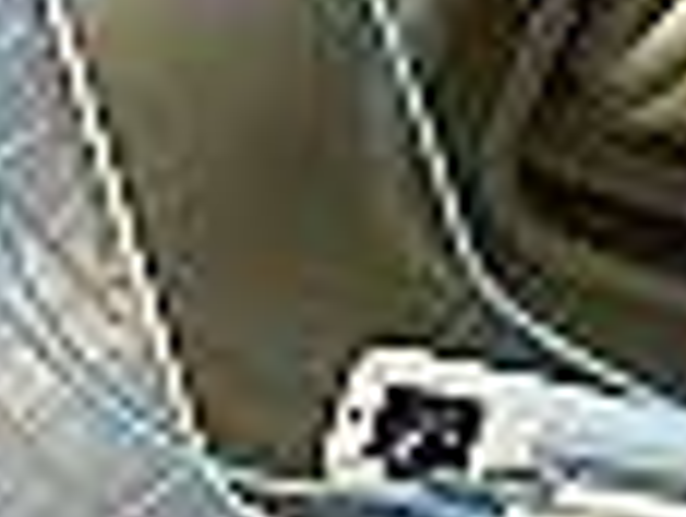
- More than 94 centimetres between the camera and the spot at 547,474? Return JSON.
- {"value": false}
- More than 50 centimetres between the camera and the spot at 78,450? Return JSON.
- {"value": true}
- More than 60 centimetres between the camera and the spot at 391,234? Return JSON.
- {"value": false}
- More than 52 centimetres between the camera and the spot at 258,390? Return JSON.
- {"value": false}
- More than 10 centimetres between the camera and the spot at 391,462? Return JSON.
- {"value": true}
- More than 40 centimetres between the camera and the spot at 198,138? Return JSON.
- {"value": false}
